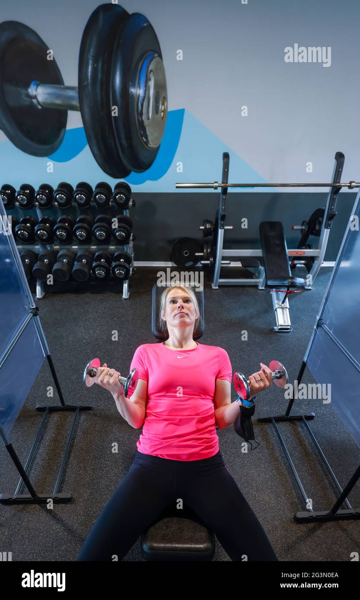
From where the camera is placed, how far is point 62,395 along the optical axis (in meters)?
2.19

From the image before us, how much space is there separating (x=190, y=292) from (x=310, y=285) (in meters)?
2.18

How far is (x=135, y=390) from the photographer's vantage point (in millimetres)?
1505

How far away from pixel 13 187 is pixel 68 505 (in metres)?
2.74

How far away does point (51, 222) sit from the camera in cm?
310

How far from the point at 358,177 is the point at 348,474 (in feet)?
9.31

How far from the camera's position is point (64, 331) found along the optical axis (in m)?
2.88

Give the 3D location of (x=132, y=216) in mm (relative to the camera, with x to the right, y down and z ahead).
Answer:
(-505, -891, 3514)

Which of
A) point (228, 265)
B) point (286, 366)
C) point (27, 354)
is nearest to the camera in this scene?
point (27, 354)

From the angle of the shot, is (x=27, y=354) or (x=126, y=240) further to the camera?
(x=126, y=240)

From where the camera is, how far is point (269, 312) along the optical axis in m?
3.14

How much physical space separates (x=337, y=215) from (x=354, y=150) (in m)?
0.63

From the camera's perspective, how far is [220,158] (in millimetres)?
3246

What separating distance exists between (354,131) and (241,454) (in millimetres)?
3081

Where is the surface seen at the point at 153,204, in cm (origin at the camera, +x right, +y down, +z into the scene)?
(-28, -100, 344)

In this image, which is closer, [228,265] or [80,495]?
[80,495]

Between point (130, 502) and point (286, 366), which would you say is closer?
point (130, 502)

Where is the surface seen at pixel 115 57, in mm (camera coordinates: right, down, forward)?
(-472, -1781, 2406)

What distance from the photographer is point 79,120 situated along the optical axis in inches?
118

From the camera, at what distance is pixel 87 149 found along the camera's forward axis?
316 centimetres

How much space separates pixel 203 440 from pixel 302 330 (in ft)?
6.21

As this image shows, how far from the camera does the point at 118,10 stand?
2.63 metres

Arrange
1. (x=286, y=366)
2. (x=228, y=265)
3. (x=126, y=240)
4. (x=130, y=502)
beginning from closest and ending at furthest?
1. (x=130, y=502)
2. (x=286, y=366)
3. (x=126, y=240)
4. (x=228, y=265)
